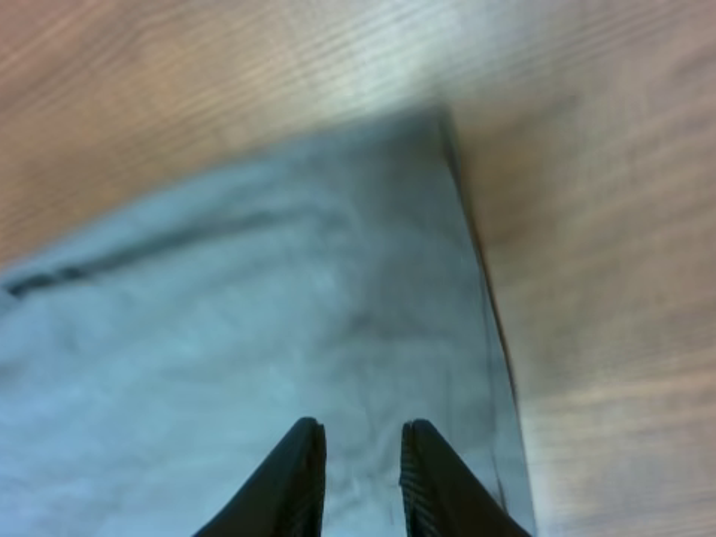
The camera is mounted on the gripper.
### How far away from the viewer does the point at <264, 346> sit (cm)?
It's 23.8cm away.

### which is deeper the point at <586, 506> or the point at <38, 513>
Farther: the point at <38, 513>

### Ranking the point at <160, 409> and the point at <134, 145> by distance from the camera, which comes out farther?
The point at <160, 409>, I'd say.

